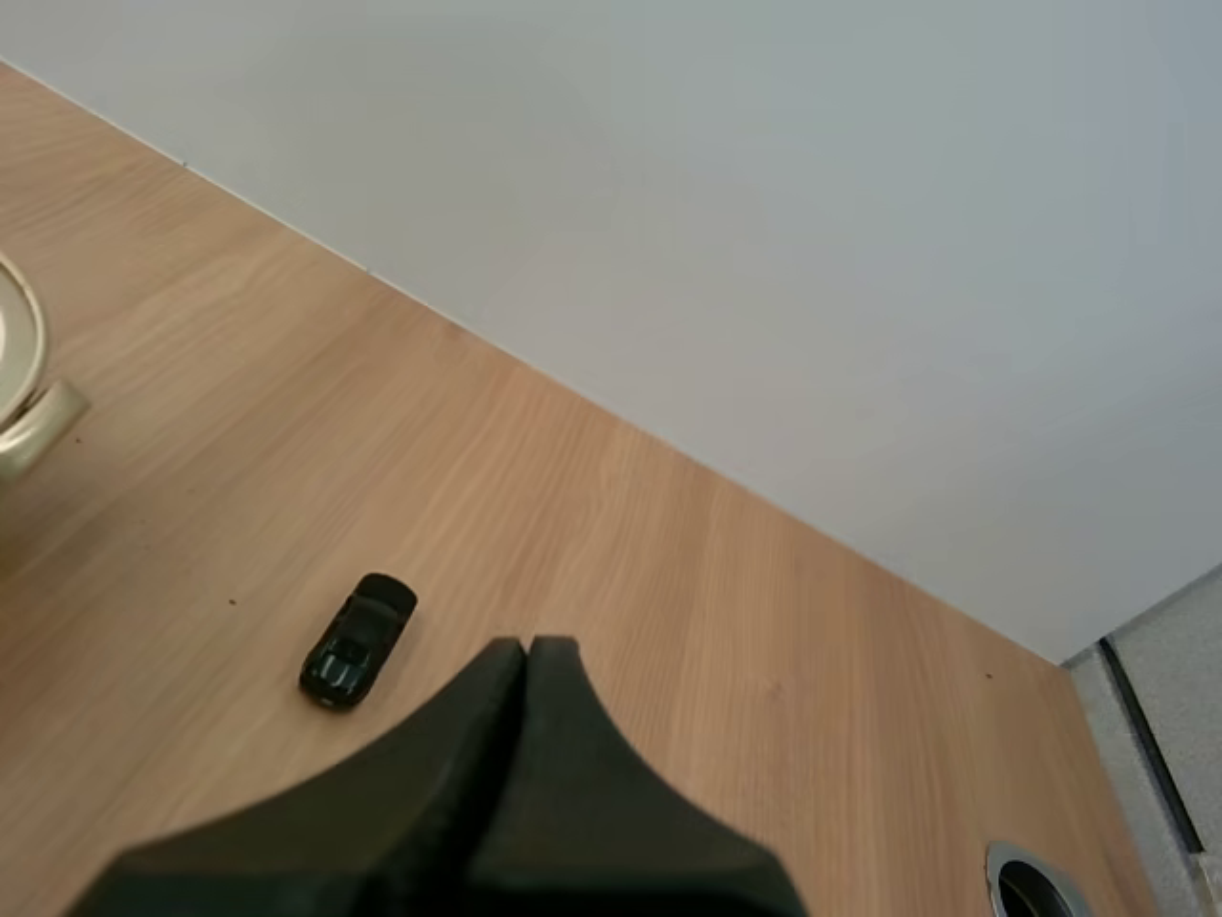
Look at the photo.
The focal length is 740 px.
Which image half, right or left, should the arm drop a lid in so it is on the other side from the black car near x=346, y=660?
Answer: right
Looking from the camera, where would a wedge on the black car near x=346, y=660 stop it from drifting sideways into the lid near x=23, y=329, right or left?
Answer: left
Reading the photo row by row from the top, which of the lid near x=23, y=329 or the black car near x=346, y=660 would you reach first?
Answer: the lid
